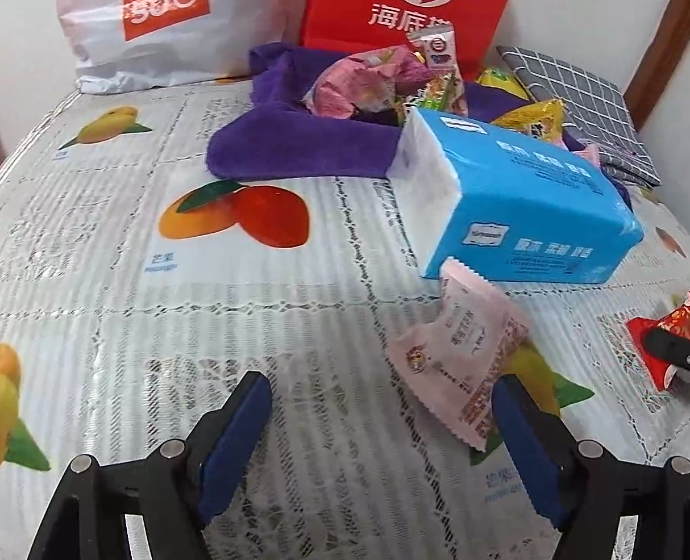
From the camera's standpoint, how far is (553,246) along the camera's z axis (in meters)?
0.166

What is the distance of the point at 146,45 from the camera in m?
0.243

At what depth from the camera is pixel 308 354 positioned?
135 mm

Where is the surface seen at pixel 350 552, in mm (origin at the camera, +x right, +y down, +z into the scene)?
(-1, 86, 86)

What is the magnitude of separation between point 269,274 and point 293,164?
0.082m

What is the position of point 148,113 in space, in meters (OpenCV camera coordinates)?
(-0.177, -0.145, 0.246)

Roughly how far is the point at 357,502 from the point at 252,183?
174 mm

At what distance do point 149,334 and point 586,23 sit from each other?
2.451 feet

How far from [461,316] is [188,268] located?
0.401 ft

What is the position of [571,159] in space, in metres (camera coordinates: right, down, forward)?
(0.151, -0.083, 0.190)

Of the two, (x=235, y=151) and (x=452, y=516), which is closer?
(x=452, y=516)

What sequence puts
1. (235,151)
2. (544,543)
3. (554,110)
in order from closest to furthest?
1. (544,543)
2. (235,151)
3. (554,110)

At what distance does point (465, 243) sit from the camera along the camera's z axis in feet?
0.510

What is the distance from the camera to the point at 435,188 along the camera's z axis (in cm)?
15.7

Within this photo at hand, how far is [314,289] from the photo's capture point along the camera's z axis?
15.7 centimetres

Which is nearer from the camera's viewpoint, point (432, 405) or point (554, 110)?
point (432, 405)

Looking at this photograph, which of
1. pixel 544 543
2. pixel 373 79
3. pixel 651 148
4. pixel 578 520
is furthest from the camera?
pixel 651 148

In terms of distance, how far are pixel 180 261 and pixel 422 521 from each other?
148 millimetres

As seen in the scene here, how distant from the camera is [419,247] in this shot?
0.175 meters

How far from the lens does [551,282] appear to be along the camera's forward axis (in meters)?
0.192

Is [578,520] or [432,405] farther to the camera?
[432,405]

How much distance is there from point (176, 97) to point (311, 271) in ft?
0.809

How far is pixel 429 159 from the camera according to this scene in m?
0.162
